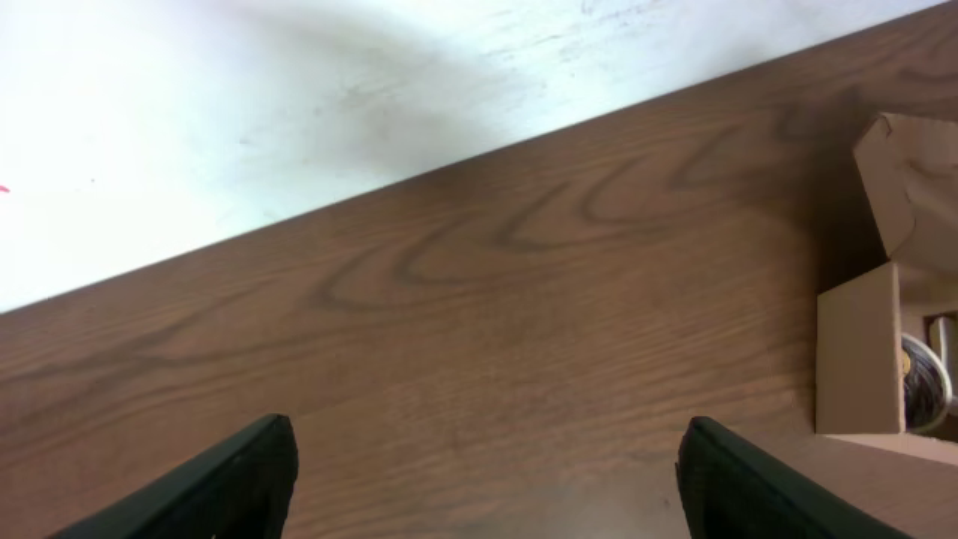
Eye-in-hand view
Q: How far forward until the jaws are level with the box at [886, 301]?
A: around 25.8 centimeters
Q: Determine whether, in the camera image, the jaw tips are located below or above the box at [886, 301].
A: below
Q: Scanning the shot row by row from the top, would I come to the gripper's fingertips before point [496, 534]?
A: yes
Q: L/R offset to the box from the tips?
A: 31.7 centimeters right
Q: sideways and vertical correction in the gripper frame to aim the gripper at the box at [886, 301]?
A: 31.7 centimeters right, 11.6 centimeters down
